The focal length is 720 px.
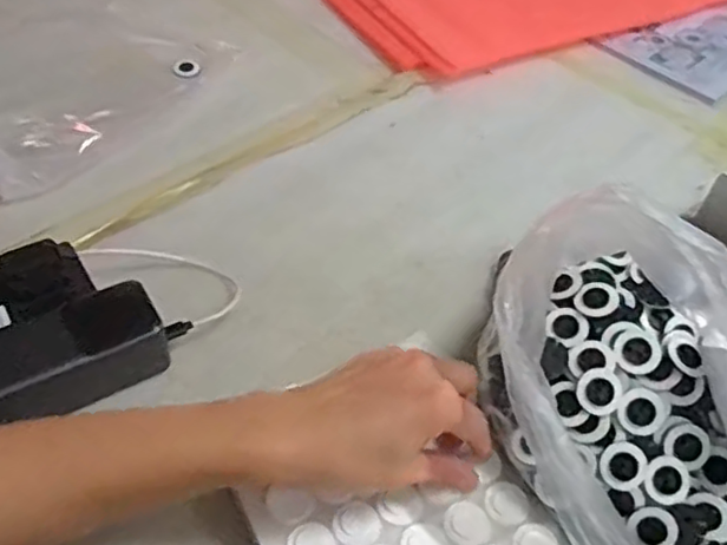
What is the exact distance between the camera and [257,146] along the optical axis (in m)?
0.687

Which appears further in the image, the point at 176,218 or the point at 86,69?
the point at 86,69

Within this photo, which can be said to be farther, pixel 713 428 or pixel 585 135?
pixel 585 135

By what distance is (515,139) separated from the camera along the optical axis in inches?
29.43

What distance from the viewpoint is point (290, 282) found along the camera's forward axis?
1.928 ft

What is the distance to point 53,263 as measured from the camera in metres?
0.512

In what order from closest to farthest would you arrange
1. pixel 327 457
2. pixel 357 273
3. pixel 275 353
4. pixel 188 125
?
pixel 327 457 → pixel 275 353 → pixel 357 273 → pixel 188 125

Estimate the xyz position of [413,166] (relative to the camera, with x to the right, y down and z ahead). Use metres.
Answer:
(0.049, -0.103, 0.701)

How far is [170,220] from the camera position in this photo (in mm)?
615

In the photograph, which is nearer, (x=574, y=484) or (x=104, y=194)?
(x=574, y=484)

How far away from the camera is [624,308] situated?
454mm

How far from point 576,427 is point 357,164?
0.359m

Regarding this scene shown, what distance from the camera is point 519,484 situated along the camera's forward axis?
0.444 metres

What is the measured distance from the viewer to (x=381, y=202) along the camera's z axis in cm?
66.3

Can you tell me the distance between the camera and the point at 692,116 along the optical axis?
77.6 centimetres

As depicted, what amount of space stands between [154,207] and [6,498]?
31.9 cm

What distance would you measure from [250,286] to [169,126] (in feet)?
0.711

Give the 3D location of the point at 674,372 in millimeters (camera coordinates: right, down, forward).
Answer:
(184, 59, 427)

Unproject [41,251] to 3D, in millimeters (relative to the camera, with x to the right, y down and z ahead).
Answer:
(-230, -15, 517)

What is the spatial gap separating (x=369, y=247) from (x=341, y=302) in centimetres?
6.9

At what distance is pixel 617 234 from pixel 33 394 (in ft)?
1.215

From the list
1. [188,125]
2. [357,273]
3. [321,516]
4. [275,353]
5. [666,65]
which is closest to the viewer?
[321,516]

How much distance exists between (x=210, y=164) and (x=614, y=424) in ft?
1.383
